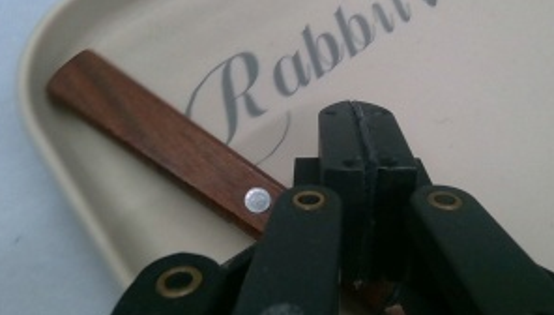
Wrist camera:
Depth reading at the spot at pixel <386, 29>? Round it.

13 centimeters

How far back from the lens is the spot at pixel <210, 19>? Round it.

13 centimeters

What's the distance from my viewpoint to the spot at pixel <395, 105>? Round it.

12 centimeters

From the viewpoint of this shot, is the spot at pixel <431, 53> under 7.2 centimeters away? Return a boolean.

false

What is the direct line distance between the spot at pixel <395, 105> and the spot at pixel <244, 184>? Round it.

5 centimeters

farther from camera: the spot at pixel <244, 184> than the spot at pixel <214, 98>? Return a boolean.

false

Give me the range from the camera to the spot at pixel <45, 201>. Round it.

11 centimeters

